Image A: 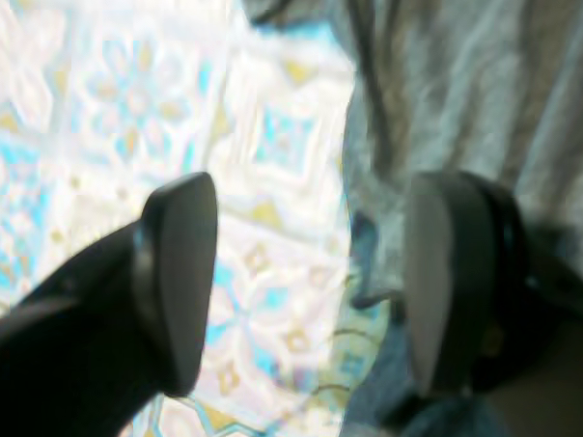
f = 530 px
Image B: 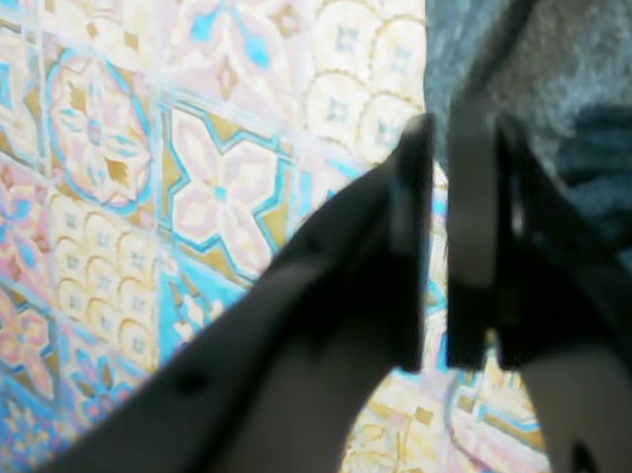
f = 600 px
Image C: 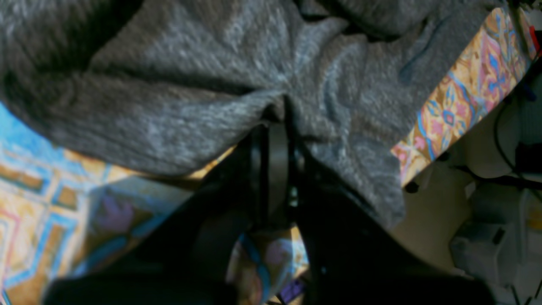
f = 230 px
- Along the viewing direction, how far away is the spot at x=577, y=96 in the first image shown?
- 21 cm
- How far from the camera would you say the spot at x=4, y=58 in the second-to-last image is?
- 39 cm
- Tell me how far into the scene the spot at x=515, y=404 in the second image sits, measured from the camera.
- 23 cm
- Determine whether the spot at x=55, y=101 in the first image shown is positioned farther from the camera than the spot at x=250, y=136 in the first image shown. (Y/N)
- Y
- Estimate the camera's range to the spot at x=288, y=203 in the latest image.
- 9 cm
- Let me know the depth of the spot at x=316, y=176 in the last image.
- 8 cm
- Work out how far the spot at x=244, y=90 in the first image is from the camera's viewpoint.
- 27 cm
